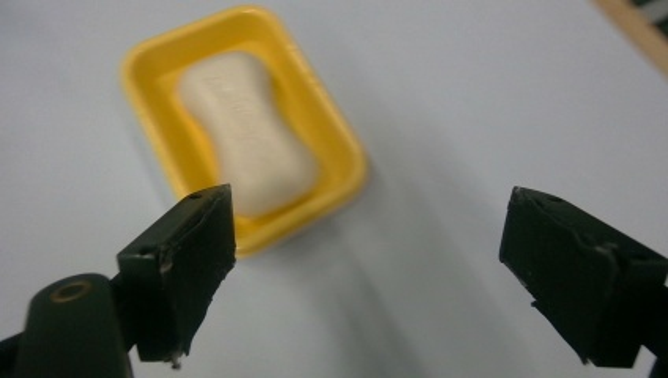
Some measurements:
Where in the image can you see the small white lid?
not in frame
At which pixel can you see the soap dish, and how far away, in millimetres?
[317, 131], 199 mm
